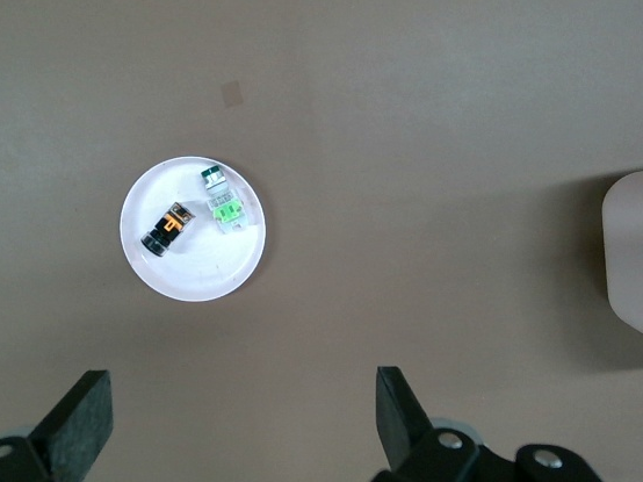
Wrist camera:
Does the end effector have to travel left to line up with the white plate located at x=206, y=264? Yes.
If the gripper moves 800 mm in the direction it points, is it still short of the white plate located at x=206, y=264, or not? No.
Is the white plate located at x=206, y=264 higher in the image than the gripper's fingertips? Yes.
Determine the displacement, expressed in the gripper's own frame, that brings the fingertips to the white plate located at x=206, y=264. 81 mm left, 48 mm down and 421 mm forward.
